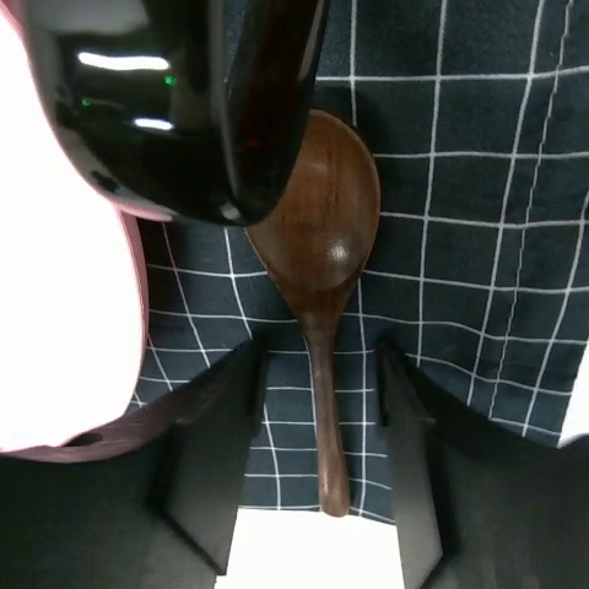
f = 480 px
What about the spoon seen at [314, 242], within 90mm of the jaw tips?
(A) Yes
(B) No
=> A
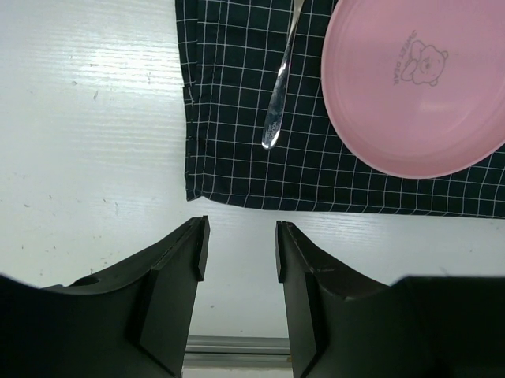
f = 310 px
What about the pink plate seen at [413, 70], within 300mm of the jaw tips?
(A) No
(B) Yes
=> B
